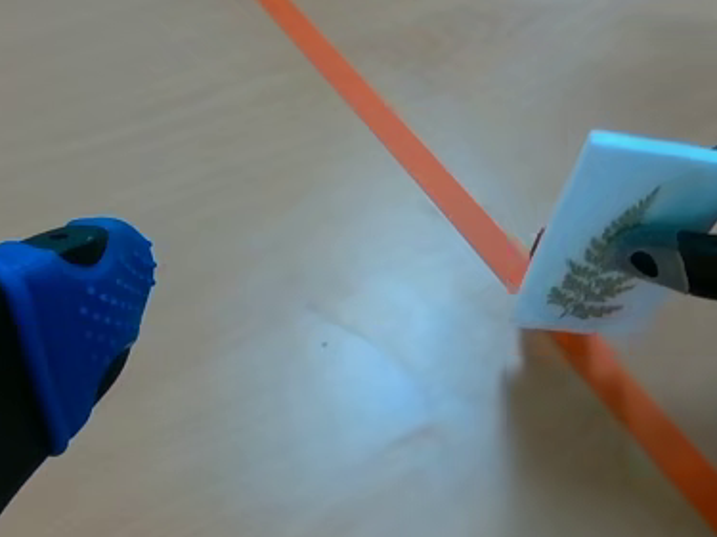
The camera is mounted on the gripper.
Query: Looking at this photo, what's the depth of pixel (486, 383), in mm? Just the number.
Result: 323
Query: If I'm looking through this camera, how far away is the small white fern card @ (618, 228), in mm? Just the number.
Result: 263
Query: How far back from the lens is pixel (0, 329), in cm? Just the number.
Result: 8.6
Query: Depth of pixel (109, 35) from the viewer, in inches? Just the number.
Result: 18.1
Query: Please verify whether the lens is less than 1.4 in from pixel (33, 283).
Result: no
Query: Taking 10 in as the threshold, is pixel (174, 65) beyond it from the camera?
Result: yes
